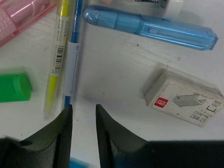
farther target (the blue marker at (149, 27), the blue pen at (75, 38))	The blue pen
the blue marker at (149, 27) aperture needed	1.3 centimeters
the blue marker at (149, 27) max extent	8.4 centimeters
